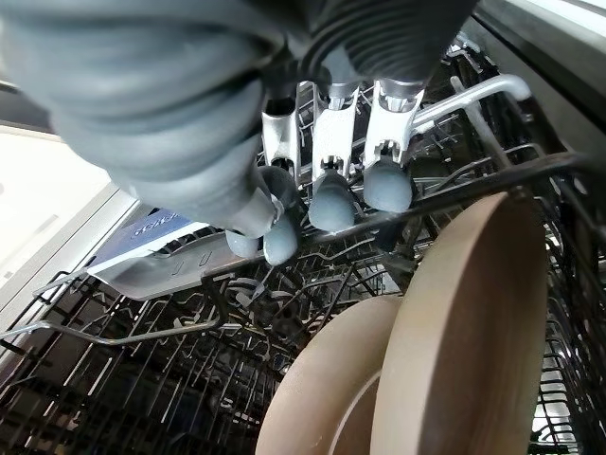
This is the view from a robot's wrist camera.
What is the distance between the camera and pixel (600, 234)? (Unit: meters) It's 0.094 meters away.
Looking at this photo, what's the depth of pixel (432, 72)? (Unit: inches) The depth is 3.3 inches.
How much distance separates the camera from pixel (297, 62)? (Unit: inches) Maybe 2.5 inches.
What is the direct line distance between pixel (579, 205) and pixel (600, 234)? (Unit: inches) Approximately 0.4 inches.
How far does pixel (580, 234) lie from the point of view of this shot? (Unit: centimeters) Estimated at 13.6 centimeters.
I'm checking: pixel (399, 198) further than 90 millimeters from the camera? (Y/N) Y
